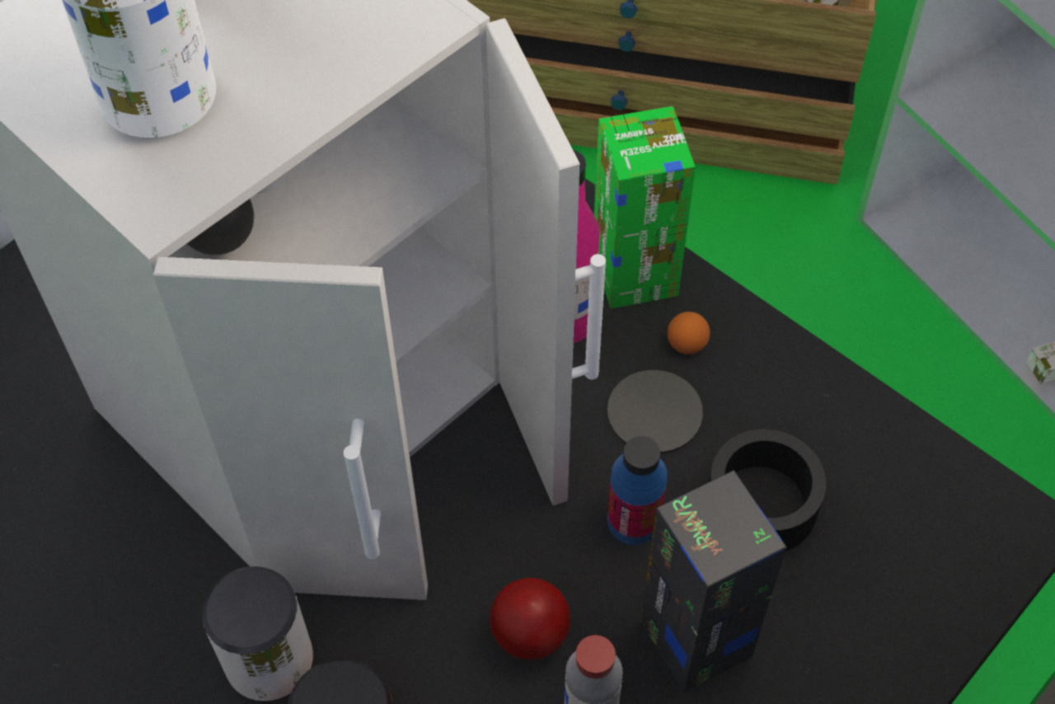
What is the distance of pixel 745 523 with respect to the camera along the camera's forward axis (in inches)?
43.98

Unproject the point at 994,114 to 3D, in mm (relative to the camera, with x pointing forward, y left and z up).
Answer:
(2213, -677, 345)

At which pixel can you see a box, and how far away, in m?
(643, 204), 1.351 m

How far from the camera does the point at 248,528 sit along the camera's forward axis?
1215 mm

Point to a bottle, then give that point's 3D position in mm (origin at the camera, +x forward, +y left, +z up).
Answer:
(636, 490), at (1264, -90, -115)

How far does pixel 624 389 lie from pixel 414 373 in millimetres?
197

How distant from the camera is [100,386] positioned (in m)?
1.324

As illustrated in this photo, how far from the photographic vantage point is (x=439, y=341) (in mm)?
1448

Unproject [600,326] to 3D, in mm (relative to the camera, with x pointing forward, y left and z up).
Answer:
(1191, -57, 20)

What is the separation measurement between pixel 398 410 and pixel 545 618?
0.912 ft

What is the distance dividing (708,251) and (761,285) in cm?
10.4

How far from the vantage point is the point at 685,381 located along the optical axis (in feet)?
4.685

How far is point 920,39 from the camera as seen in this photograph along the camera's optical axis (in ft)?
7.036

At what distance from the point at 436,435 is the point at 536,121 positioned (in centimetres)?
47.7

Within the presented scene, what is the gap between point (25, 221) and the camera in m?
1.130

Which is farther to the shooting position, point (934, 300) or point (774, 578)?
point (934, 300)

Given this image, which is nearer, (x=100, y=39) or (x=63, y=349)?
(x=100, y=39)

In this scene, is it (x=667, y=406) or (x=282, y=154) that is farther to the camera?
(x=667, y=406)

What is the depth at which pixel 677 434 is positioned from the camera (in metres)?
1.397
